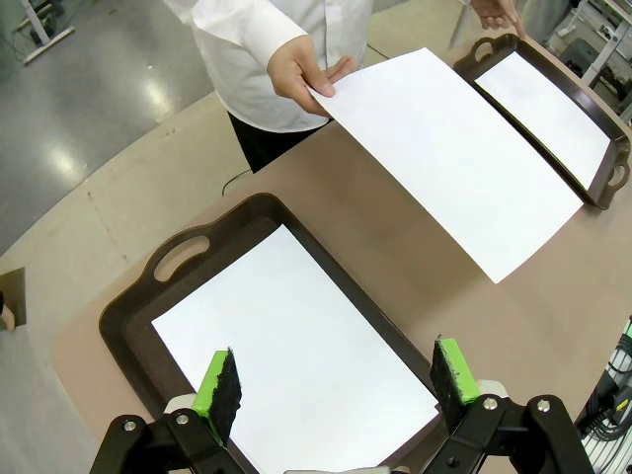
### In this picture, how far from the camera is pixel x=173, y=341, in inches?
16

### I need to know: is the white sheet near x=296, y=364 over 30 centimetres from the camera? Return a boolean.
True

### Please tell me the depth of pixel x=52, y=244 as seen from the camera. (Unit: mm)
1320

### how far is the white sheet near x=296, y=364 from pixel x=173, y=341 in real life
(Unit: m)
0.15

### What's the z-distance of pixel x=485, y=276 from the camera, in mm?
455

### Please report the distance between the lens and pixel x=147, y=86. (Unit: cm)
167

